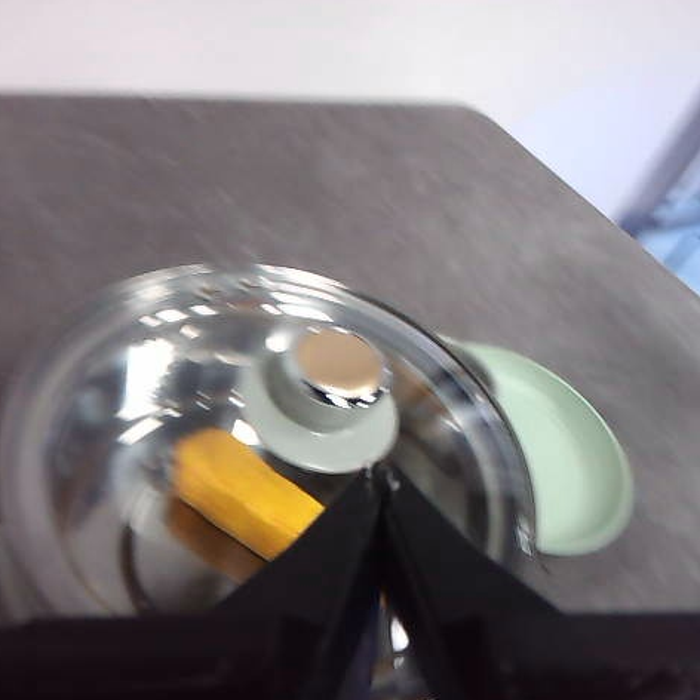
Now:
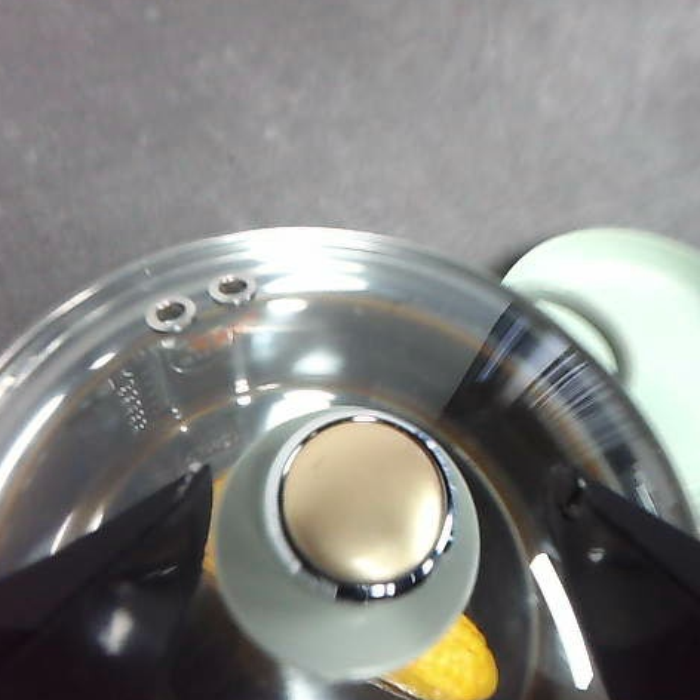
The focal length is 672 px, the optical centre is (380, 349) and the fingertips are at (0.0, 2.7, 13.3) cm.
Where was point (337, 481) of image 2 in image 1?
[325, 354]
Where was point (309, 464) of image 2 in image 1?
[311, 344]
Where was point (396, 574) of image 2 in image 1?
[349, 396]
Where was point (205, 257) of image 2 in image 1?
[232, 271]
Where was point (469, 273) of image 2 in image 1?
[401, 316]
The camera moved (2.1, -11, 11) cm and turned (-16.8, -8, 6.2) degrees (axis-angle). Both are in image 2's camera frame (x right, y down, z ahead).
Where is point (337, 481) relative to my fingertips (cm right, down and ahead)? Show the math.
Same point in image 1: (325, 354)
Lens distortion: small
Corrected for the turn = (325, 354) rotated by (16.8, 8, -6.2) degrees = (409, 153)
Disparity in y = 153 - 481 = -328 px
Pixels from centre = 153 - 349 = -196 px
Depth = (focal length · move down - pixels from centre · move ahead) / disparity = (672 · (-11) - (-196) · 11) / (-328) = (-7392 - (-2156)) / (-328) = -5236 / (-328) = 16.0 cm
Right of the camera = (x - centre x) · depth / focal length = (337 - 380) · 16.0 / 672 = -1.0 cm
Down from the camera = (y - centre y) · depth / focal length = (481 - 349) · 16.0 / 672 = 3.1 cm
Offset = (right, down, depth) - fingertips = (-1.0, 3.1, 16.0) - (0.0, 2.7, 13.3) = (-1.0, 0.4, 2.7) cm
Is that point where the fingertips would close? no
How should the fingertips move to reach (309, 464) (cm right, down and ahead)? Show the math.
Same point in image 1: (311, 344)
Lens distortion: small
Corrected for the turn = (311, 344) rotated by (16.8, 8, -6.2) degrees = (393, 144)
Disparity in y = 144 - 464 = -320 px
Pixels from centre = 144 - 349 = -205 px
Depth = (focal length · move down - pixels from centre · move ahead) / disparity = (672 · (-11) - (-205) · 11) / (-320) = (-7392 - (-2255)) / (-320) = -5137 / (-320) = 16.1 cm
Right of the camera = (x - centre x) · depth / focal length = (309 - 380) · 16.1 / 672 = -1.7 cm
Down from the camera = (y - centre y) · depth / focal length = (464 - 349) · 16.1 / 672 = 2.8 cm
Offset = (right, down, depth) - fingertips = (-1.7, 2.8, 16.1) - (0.0, 2.7, 13.3) = (-1.7, 0.1, 2.8) cm
Is that point where the fingertips would close? no
